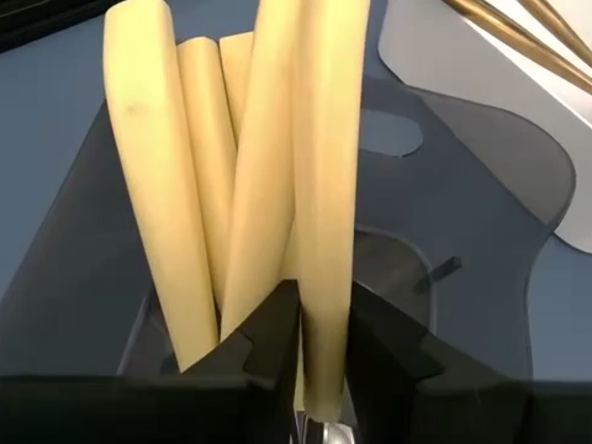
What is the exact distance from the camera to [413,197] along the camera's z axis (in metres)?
0.21

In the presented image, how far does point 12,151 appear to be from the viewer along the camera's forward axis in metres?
0.18

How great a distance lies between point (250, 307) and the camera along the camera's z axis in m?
0.10

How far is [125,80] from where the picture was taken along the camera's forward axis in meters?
0.09

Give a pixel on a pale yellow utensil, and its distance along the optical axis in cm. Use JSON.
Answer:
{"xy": [327, 185], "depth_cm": 7.8}

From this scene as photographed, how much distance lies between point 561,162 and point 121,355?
8.17 inches

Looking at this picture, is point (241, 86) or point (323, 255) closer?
point (323, 255)

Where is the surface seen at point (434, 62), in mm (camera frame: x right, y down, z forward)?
(72, -83, 211)

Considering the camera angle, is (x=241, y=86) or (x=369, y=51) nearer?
(x=241, y=86)

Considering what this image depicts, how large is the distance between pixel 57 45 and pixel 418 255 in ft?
0.74

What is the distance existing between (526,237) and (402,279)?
73 millimetres

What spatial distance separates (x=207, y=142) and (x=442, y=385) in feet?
0.24

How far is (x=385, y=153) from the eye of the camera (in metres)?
0.22

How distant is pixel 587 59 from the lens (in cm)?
21.6

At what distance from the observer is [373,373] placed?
77 mm

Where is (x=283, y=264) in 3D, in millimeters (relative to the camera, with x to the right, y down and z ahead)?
(-3, 11, 100)

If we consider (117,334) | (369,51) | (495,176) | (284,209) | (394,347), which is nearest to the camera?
(394,347)

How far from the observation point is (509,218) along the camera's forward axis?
210 millimetres
